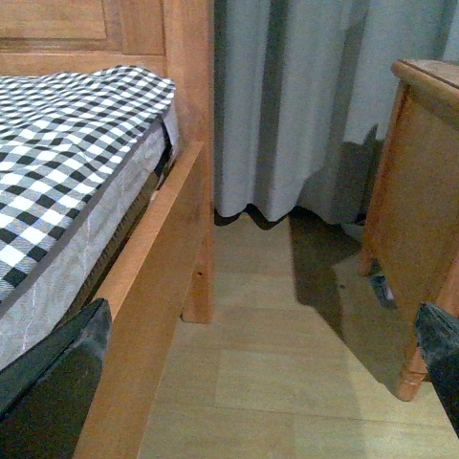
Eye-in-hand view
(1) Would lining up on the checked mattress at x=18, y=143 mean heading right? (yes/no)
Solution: no
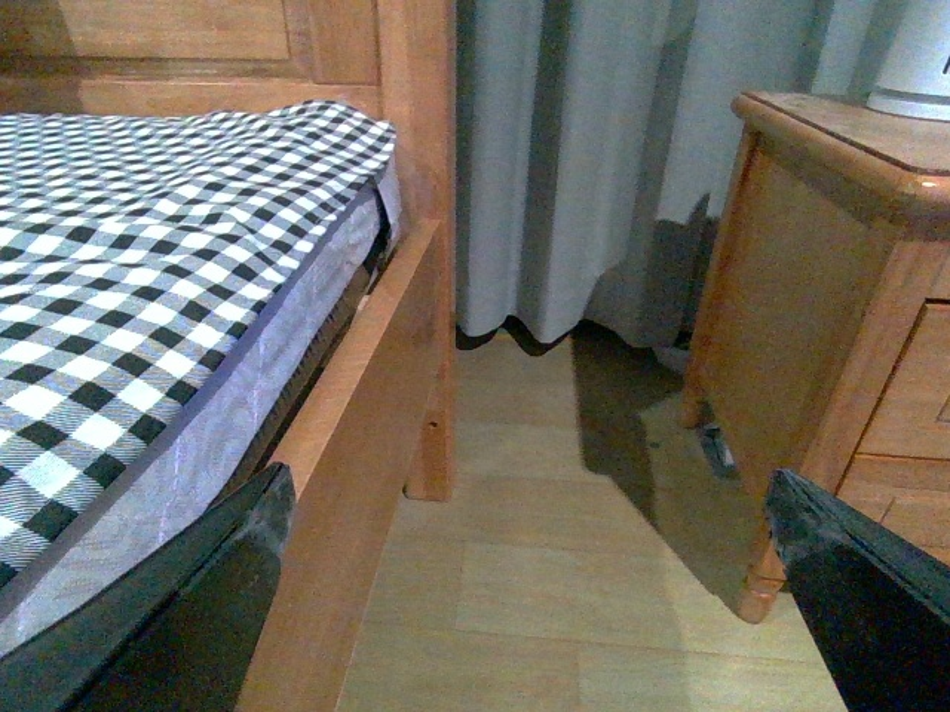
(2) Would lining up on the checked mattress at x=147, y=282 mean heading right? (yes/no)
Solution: no
